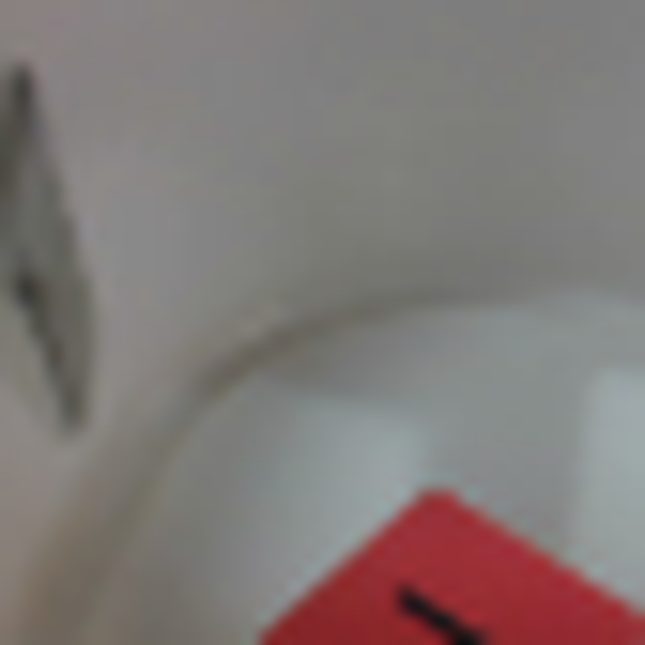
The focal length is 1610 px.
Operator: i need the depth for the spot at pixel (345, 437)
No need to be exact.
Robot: 27 centimeters
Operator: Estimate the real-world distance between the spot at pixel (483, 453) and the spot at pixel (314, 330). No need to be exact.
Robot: 4 centimeters
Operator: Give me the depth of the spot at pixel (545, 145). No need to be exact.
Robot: 28 centimeters
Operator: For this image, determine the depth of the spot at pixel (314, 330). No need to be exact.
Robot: 29 centimeters
